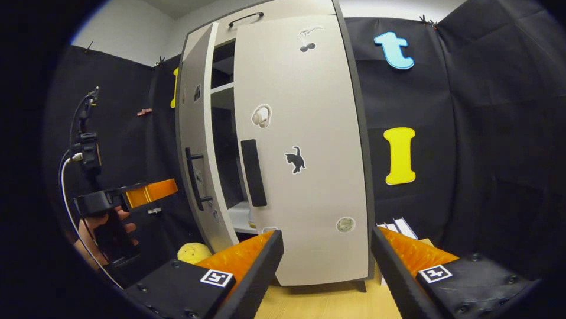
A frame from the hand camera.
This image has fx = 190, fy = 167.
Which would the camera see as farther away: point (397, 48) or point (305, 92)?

Point (397, 48)

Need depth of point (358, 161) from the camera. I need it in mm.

364 millimeters

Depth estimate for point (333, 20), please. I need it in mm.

337 millimeters

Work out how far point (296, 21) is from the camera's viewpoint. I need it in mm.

353 millimeters

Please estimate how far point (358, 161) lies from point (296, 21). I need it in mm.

415 millimeters

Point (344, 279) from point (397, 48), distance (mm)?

1208 millimeters

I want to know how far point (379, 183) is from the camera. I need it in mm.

861 millimeters

